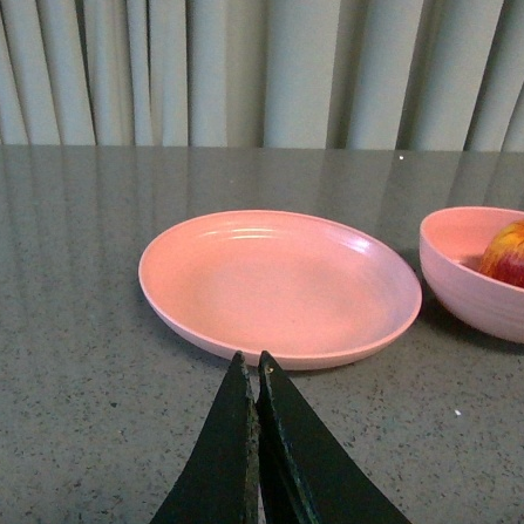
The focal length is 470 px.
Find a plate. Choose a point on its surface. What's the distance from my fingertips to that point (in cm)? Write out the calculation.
Where the fingertips would meet: pixel (241, 358), depth: about 10.2 cm
Plate: pixel (281, 280), depth: about 36.2 cm
Forward = object depth - fingertip depth = 36.2 - 10.2 = 26.0 cm
Right of the fingertips: about 5.4 cm
Down from the fingertips: about -0.5 cm
Total distance = sqrt(forward^2 + right^2 + down^2) = sqrt(26.0^2 + 5.4^2 + (-0.5)^2) = 26.6 cm
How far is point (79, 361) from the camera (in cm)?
28.4
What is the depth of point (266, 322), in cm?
31.7
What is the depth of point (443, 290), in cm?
30.2
